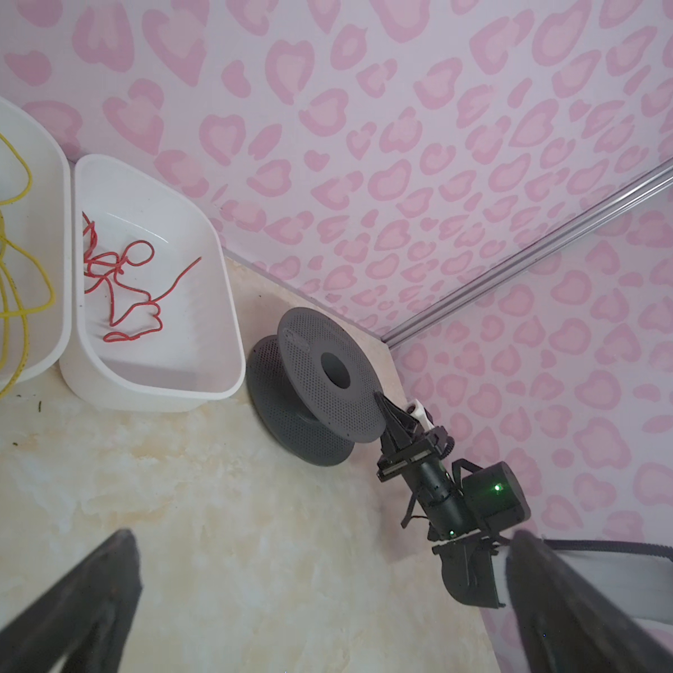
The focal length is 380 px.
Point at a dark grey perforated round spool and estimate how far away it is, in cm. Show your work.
Location: (293, 426)
Endpoints: (250, 353), (332, 465)
Size in pixels = √((332 − 250)² + (465 − 353)²) = 139 px
Real size ≈ 18.5 cm
Depth = focal length × real size / size in pixels = 380 × 18.5 / 139 = 50.6 cm
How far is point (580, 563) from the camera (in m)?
0.397
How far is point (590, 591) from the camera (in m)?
0.070
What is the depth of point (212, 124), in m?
0.462
